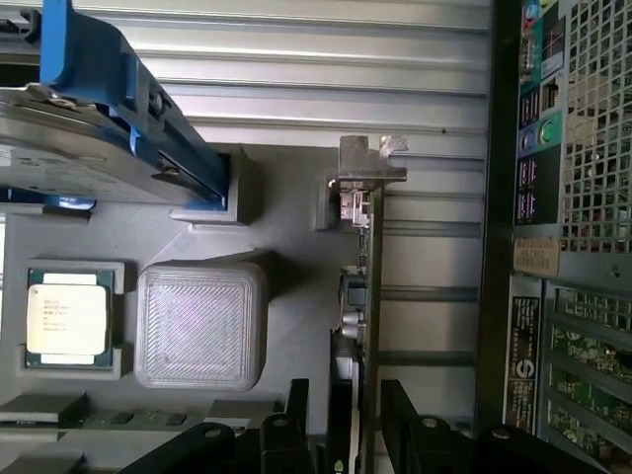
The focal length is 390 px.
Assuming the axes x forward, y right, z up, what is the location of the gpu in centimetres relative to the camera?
15.5, 2.1, -1.8

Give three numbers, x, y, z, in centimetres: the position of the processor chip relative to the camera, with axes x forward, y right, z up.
20.9, -13.4, -4.2

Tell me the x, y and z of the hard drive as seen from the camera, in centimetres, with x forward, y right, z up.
8.8, -4.9, 2.8

